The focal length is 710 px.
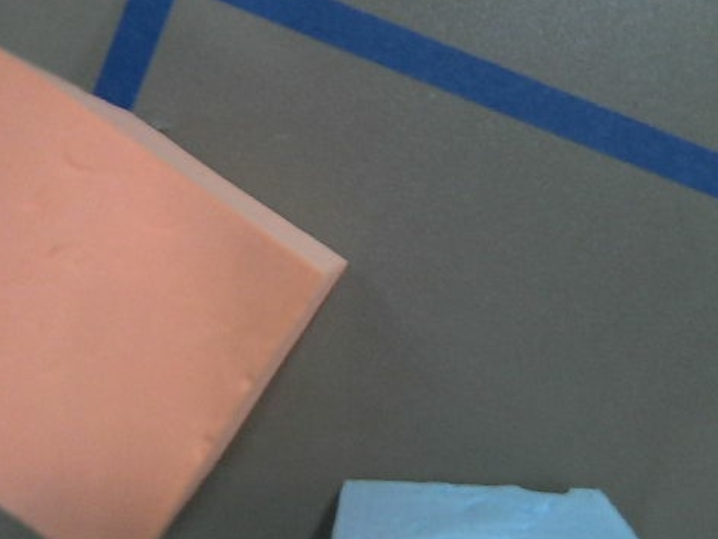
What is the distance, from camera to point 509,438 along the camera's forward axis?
0.553 ft

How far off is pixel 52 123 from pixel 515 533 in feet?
0.37

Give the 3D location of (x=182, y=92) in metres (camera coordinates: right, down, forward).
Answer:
(-0.041, -0.042, 0.169)

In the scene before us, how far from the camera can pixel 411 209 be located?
16.8cm

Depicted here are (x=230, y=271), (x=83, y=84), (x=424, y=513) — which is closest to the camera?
(x=230, y=271)

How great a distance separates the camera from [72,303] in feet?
0.37

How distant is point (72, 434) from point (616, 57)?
0.14 metres

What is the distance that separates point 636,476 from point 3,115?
15.3cm

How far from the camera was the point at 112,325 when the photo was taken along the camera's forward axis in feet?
0.37

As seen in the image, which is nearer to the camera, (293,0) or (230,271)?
(230,271)

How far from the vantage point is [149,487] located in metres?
0.11

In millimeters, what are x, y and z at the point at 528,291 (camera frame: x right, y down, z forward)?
(41, 5, 167)

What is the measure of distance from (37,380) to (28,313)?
1.1cm

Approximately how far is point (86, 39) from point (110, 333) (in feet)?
0.29

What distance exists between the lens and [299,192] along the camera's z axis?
16.9 cm

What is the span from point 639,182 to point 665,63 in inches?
1.14

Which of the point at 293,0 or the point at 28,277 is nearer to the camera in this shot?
the point at 28,277

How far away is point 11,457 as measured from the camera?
0.377ft

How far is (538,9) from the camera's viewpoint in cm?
16.4

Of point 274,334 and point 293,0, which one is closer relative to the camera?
point 274,334

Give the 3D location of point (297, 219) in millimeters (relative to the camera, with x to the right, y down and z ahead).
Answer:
(-14, -12, 169)

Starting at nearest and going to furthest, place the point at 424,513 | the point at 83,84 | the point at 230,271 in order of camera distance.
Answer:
the point at 230,271 → the point at 424,513 → the point at 83,84

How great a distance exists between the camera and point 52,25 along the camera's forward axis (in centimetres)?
17.0
